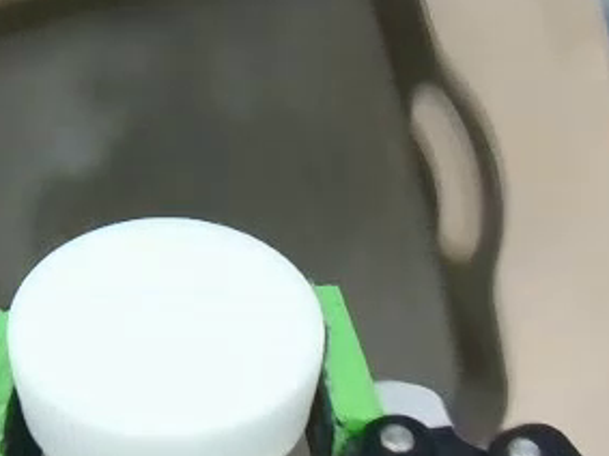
Comparing the point at (401, 429) with the point at (188, 11), the nearer to the camera is the point at (401, 429).
Out of the point at (601, 306) and the point at (102, 381), the one further from the camera is the point at (601, 306).
The point at (80, 198) is at a depth of 0.372 m.
Measured from the camera, the point at (416, 364) is 0.418 m away.
The camera depth at the point at (539, 76) is 0.421 m.
